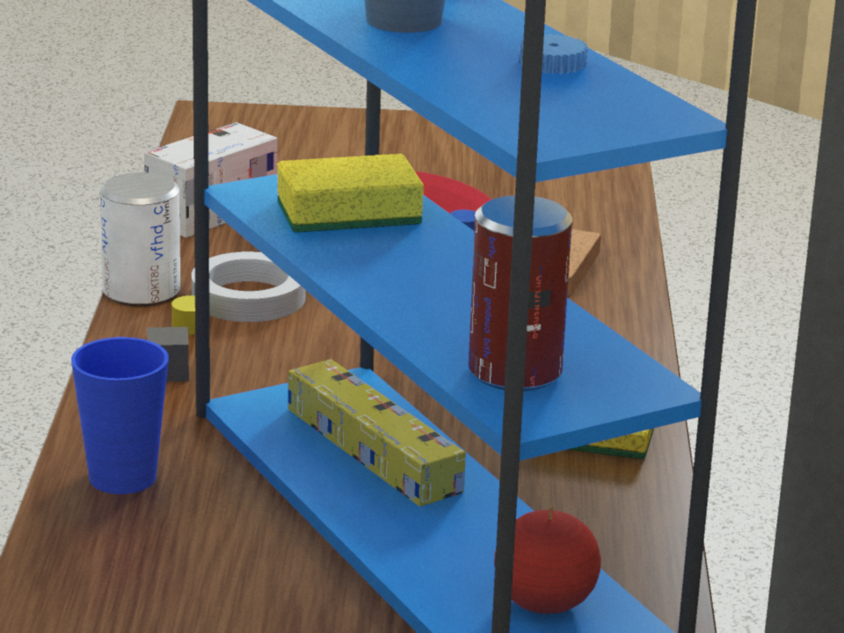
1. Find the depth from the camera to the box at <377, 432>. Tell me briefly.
I'd say 6.2 feet.
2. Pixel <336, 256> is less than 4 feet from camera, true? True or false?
False
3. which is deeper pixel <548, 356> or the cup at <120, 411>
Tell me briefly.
The cup at <120, 411> is the farther one.
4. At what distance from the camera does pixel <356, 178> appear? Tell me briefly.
I'd estimate 6.1 feet.
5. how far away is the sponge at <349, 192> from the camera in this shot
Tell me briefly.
Looks like 6.1 feet.
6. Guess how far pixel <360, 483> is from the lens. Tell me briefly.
It's about 6.2 feet away.
